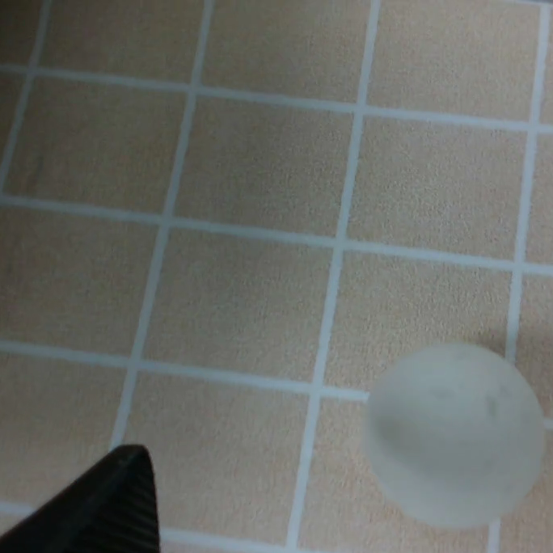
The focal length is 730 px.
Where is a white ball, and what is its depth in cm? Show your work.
Pixel: (455, 433)
Opposite edges: (453, 343), (453, 528)
Span in pixels = 528 − 343 = 185 px
Actual span ≈ 3.9 cm
Distance from the camera = focal length × actual span / span in pixels = 730 × 3.9 / 185 = 15.4 cm
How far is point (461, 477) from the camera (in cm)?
14.9
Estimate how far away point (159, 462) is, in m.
0.186
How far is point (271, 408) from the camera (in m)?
0.188
